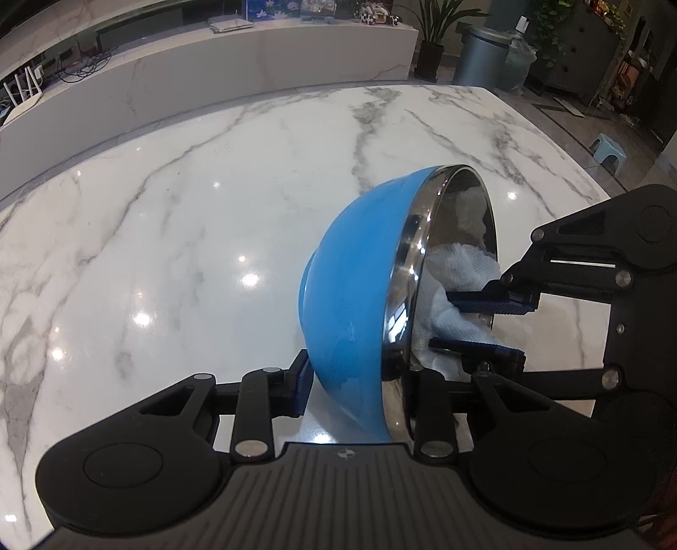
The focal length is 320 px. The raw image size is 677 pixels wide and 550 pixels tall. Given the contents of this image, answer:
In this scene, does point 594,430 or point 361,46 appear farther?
point 361,46

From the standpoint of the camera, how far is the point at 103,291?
17.9 centimetres

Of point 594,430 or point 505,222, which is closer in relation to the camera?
point 594,430

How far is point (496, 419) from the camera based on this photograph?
6.5cm

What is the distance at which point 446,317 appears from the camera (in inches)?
5.86

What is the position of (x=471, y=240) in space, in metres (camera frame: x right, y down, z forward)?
(0.066, -0.021, 0.154)

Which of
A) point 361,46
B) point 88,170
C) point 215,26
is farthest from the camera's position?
point 361,46

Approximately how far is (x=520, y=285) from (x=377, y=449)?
0.343 feet

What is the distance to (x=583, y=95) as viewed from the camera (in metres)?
1.90

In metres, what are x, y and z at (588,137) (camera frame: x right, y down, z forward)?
(1.691, -1.001, 1.521)

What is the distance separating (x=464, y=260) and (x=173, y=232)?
20.0 cm

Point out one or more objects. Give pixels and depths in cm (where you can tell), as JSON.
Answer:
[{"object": "polished marble tabletop", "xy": [178, 236], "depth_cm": 21.1}, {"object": "marble table", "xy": [190, 203], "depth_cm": 22.9}, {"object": "blue bowl", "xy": [354, 270]}]

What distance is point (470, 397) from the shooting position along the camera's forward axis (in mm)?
85

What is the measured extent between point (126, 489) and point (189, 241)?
197mm

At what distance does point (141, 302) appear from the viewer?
7.06 inches

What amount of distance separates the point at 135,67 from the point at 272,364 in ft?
3.88

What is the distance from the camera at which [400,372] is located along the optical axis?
0.281 ft

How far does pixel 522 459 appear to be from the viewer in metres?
0.05
